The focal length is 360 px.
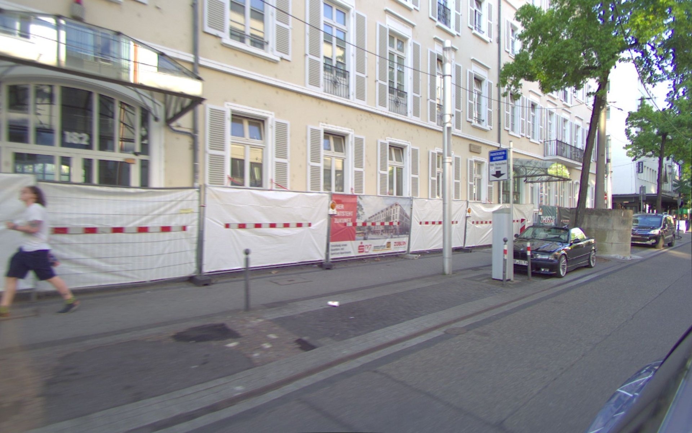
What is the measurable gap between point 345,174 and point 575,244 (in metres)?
6.85

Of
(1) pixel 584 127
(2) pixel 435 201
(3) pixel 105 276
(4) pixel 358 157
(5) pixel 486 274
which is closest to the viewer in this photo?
(3) pixel 105 276

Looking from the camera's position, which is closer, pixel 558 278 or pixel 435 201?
pixel 558 278

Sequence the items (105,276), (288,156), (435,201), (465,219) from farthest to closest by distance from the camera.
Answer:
(465,219) > (435,201) > (288,156) > (105,276)

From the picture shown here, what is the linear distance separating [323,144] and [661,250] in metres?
16.0

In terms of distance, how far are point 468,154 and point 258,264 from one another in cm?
1145

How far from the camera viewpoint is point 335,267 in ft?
32.0

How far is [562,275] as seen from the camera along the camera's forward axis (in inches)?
367

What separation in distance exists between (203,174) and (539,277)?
8.54 metres

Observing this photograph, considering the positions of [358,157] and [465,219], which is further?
[465,219]

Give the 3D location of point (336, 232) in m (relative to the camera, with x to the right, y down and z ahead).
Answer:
(-0.13, 0.54, 10.02)

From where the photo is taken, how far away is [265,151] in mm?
9655

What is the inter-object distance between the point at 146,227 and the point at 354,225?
550 cm

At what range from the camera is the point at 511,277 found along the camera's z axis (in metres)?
8.45

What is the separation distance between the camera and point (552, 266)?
9.07 m

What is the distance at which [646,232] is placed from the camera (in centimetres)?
1835

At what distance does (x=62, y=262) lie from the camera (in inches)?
218

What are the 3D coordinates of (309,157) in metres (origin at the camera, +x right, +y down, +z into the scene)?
(-0.94, -1.54, 10.36)

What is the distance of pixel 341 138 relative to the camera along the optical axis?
1163 centimetres

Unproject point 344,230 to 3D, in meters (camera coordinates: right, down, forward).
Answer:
(0.09, 0.49, 10.20)

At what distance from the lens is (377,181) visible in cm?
1226

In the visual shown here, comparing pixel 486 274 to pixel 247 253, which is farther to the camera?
pixel 486 274

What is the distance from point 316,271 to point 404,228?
404cm
